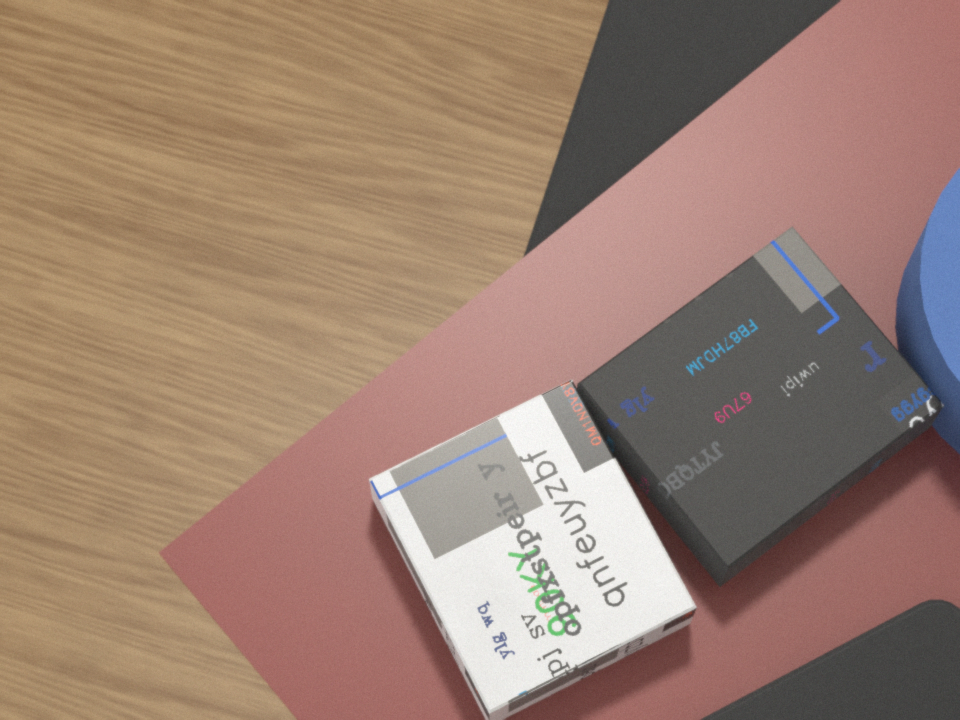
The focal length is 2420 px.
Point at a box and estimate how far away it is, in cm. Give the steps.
Pixel: (757, 405)
Opposite edges: (642, 490), (869, 317)
Size in the image = √((869 − 642)² + (490 − 317)²) = 285 px
Real size ≈ 9.0 cm
Depth = focal length × real size ÷ size in the image = 2420 × 9.0 ÷ 285 = 76.4 cm
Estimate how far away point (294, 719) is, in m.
1.593
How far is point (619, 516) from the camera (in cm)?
74.5
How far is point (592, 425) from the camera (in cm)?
75.4
